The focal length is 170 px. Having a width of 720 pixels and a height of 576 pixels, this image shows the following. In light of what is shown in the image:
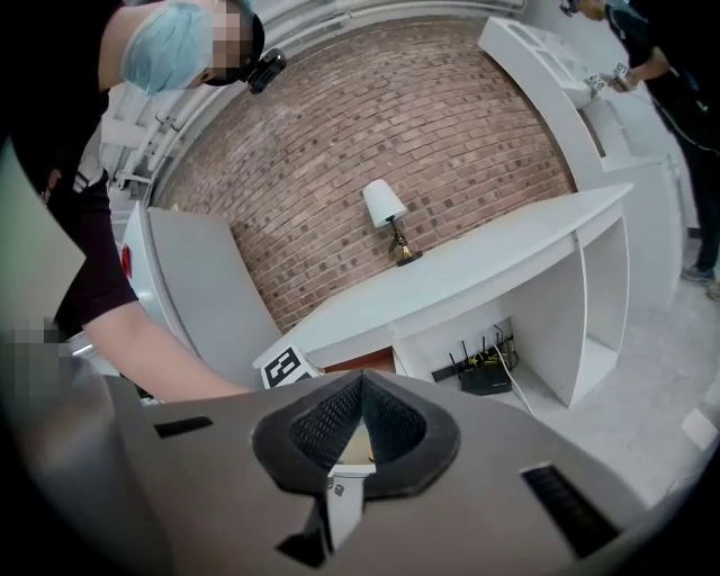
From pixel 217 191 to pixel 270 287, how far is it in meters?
0.846

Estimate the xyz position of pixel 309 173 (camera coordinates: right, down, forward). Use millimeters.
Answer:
(-287, -615, 835)

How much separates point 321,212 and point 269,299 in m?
0.646

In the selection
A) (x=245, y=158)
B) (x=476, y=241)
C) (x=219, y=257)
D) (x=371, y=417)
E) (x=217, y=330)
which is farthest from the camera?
(x=245, y=158)

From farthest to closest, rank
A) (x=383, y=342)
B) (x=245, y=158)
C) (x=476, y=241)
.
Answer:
(x=245, y=158) → (x=476, y=241) → (x=383, y=342)

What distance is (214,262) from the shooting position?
2.350ft

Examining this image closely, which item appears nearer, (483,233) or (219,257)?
(483,233)

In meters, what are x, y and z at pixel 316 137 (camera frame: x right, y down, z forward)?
(-0.256, -0.839, 0.785)

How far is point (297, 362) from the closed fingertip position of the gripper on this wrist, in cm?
12.3

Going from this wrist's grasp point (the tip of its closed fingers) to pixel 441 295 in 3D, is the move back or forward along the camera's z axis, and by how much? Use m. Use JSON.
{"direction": "forward", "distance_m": 0.151}

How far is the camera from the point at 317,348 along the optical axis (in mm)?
307

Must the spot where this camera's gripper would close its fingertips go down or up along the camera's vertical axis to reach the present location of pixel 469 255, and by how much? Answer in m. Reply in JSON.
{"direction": "up", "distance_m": 0.123}

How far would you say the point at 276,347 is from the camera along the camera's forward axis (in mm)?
446

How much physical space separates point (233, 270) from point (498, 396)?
60.15 inches

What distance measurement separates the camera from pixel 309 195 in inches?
33.86

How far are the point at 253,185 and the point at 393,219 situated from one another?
90.9 cm

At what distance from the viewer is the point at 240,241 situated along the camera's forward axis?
982mm

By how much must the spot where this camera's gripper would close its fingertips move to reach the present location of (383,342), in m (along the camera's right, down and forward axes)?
(0.054, 0.075, 0.250)

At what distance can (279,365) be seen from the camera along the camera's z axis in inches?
7.82

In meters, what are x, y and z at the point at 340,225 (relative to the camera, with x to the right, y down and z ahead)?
(-0.111, -0.309, 0.872)

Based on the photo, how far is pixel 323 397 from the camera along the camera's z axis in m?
0.065

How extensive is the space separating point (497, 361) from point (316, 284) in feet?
3.641

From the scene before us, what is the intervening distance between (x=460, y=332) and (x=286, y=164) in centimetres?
134.8

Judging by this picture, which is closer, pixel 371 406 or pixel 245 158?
pixel 371 406

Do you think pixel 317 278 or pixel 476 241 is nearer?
pixel 476 241

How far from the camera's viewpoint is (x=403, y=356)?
364 mm

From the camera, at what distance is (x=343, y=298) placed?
2.319 feet
